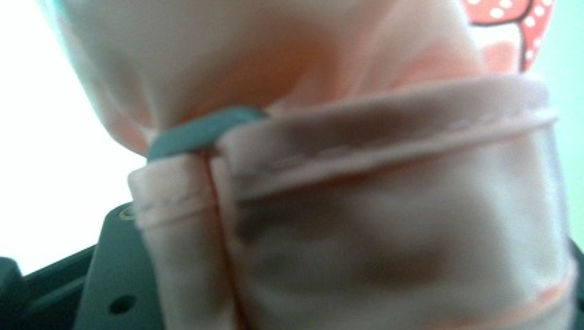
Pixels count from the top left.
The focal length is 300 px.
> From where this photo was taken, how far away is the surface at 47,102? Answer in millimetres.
204 millimetres
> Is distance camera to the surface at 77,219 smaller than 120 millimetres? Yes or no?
No
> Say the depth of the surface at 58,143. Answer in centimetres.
20.0 centimetres
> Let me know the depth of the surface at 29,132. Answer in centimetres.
20.0 centimetres
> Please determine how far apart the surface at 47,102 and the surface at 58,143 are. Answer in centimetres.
3.1 centimetres
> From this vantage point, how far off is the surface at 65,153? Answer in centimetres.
19.9 centimetres
